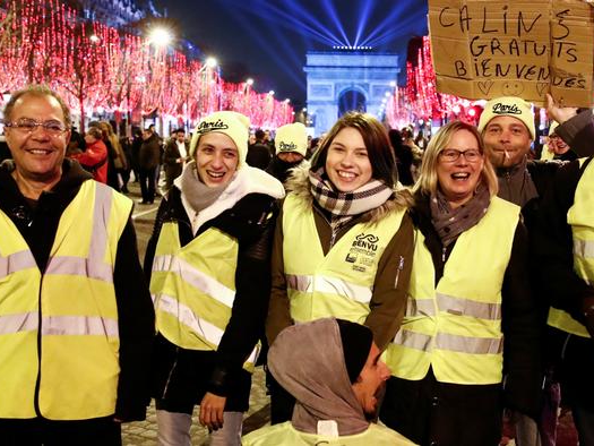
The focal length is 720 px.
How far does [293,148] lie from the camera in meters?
8.46

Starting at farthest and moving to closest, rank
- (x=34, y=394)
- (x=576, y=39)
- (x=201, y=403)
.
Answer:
(x=576, y=39)
(x=201, y=403)
(x=34, y=394)

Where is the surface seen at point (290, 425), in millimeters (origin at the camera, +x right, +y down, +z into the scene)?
(-21, 651, 2337)

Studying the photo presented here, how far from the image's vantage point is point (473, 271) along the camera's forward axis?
10.8 feet

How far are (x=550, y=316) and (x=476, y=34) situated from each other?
234 cm

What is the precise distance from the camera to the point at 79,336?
2.99m

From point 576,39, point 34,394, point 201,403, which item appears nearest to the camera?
point 34,394

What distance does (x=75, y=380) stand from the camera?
2.96 metres

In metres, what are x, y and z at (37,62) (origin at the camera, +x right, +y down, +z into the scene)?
(-12.74, -7.88, 36.29)

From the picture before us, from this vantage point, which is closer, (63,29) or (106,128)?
(106,128)

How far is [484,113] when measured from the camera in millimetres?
4746

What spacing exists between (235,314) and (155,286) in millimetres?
522

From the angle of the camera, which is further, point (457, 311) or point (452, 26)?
point (452, 26)

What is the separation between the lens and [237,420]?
12.0 ft

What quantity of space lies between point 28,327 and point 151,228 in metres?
12.4

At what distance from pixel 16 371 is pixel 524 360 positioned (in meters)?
2.18

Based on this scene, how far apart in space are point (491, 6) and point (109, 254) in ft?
10.5

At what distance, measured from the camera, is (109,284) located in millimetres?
3095

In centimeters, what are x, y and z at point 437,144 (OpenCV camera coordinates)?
(69, -39, 355)

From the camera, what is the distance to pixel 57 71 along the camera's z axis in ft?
122

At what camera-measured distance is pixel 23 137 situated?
298 cm

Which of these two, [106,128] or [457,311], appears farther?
[106,128]

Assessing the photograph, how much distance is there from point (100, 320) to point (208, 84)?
5746 centimetres
